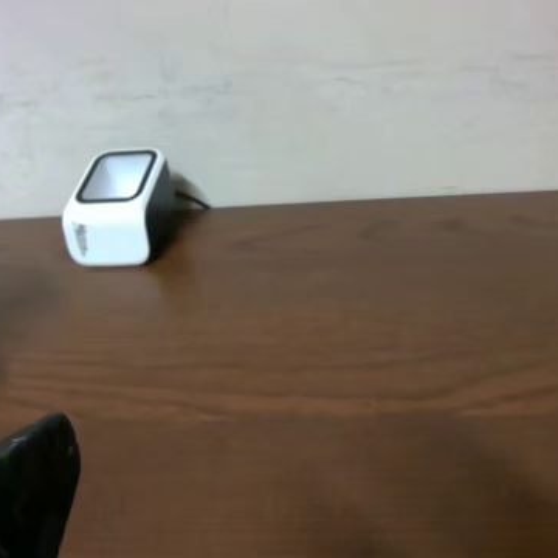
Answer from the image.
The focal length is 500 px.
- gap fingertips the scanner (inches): 17.5
